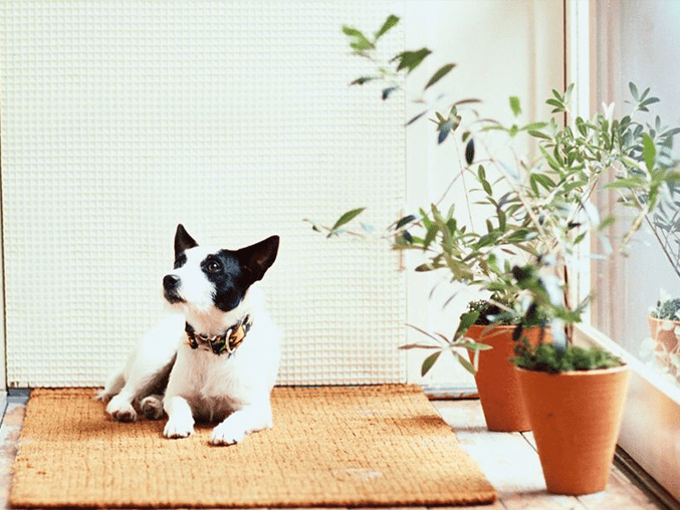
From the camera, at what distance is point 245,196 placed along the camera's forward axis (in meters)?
3.14

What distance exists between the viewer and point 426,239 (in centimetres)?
214

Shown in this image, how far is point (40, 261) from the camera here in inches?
123

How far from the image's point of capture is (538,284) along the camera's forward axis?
1977mm

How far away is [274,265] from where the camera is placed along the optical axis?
10.3ft

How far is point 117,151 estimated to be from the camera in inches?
122

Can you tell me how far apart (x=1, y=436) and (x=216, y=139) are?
1.05 meters

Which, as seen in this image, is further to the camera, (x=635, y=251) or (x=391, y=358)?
(x=391, y=358)

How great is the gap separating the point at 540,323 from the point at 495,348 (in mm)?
355

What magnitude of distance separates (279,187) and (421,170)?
43cm

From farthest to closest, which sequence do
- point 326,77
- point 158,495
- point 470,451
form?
point 326,77
point 470,451
point 158,495

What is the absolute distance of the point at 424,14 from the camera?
10.3ft

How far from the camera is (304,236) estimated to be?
3152 mm

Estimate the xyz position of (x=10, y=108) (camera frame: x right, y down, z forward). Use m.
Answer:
(-0.97, -0.43, 3.08)

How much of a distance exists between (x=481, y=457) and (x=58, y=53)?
1.69 metres

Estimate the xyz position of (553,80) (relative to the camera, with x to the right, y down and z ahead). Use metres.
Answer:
(0.65, -0.53, 3.16)

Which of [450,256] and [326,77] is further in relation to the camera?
[326,77]

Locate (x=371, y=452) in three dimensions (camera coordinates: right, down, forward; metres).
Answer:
(0.07, 0.46, 2.45)

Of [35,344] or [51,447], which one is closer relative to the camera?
[51,447]

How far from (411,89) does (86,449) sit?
1410 millimetres

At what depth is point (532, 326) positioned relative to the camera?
7.47 ft

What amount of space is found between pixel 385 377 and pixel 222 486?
109 cm

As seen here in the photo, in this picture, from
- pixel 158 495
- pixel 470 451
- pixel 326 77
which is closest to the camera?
pixel 158 495
